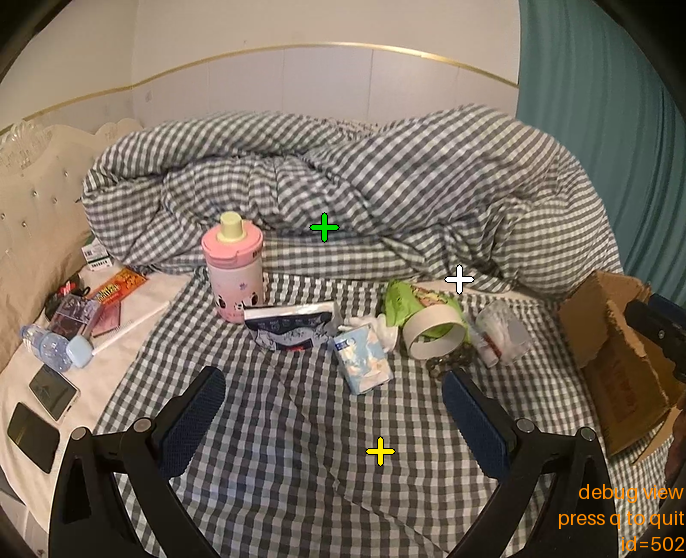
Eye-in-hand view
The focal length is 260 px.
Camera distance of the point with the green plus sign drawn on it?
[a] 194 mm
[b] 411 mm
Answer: b
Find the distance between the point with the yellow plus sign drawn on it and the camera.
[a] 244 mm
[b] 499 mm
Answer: a
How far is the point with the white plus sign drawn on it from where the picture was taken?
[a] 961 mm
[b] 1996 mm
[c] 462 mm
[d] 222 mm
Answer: c
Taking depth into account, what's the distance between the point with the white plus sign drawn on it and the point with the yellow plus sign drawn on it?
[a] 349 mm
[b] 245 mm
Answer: a
